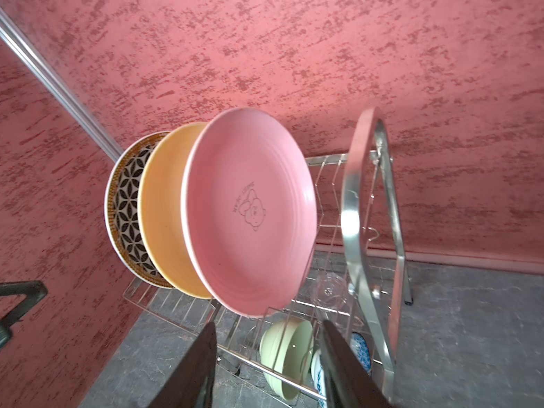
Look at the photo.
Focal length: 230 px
Prompt: Answer with one object name: which is closer to the gripper's fingertips, the dish rack seen at (367, 314) or the pink plate seen at (249, 213)?
Response: The dish rack

Prompt: The pink plate seen at (249, 213) doesn't move. Which way, right or left, does the yellow-orange plate seen at (159, 198) need to travel in the image to reach it?
Response: Right

Prompt: Compared to the dish rack seen at (367, 314), which way vertically is the yellow-orange plate seen at (159, 198) in the image, down or up?
Response: Up

